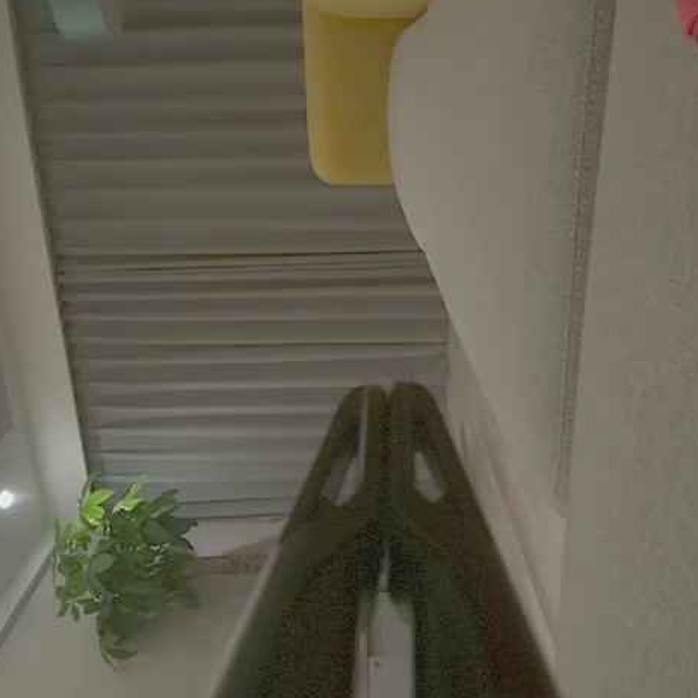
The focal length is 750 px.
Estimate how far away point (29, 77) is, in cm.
334.2
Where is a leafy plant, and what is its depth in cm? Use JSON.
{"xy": [120, 550], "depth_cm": 331.3}
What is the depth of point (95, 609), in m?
3.47
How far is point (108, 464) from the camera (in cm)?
405.3
